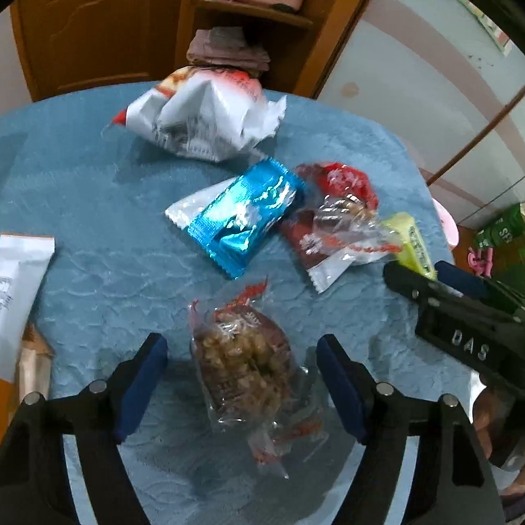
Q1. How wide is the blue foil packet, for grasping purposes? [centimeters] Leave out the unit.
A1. 3.1

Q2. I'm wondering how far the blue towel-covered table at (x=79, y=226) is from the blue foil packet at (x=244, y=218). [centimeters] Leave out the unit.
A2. 9.6

